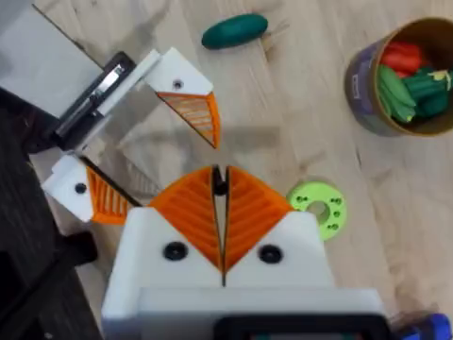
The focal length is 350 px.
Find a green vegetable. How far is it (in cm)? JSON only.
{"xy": [234, 31], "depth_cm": 45.0}
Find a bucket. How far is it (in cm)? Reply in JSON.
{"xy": [423, 71], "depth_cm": 44.4}
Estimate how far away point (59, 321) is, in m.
1.369
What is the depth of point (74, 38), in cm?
46.5
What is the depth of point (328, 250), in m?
0.528
